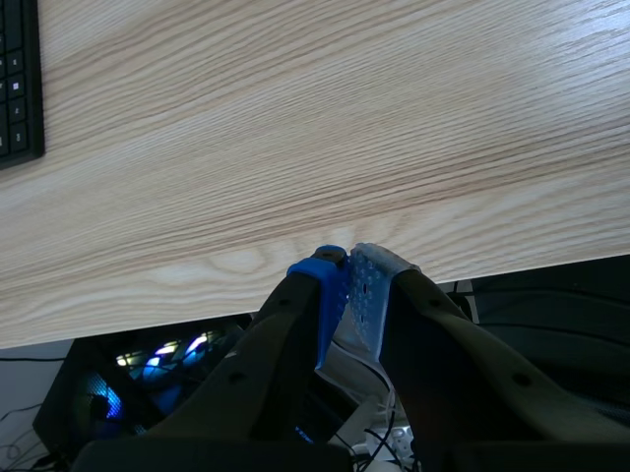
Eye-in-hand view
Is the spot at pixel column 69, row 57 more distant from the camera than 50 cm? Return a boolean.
False

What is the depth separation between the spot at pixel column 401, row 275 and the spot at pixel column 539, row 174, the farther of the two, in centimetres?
6.0 cm.

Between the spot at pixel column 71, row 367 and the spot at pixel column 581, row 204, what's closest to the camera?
The spot at pixel column 581, row 204.

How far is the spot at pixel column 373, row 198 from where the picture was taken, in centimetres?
18.3 cm.

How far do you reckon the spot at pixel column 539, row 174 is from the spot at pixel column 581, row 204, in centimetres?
1.9 cm.

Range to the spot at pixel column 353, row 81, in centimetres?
18.9 cm.

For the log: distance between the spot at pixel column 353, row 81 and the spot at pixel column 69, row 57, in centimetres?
22.2 cm.

